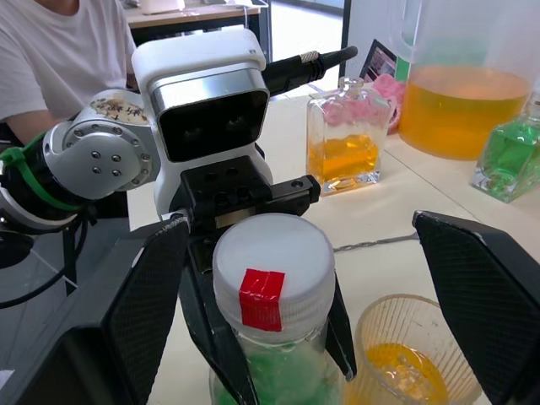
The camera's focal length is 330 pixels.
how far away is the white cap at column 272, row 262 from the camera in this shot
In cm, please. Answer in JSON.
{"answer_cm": 9.1}

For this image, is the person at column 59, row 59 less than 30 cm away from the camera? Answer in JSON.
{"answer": false}

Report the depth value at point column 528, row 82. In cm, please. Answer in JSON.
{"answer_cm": 44.9}

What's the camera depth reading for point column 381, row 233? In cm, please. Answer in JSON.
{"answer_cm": 38.4}

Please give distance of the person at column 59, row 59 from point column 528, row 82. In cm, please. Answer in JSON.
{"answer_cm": 99.2}

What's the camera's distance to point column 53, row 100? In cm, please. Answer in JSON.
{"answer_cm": 85.7}

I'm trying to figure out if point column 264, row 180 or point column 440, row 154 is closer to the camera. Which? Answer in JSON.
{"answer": "point column 264, row 180"}

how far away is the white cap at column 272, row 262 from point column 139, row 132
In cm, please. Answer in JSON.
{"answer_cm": 15.1}

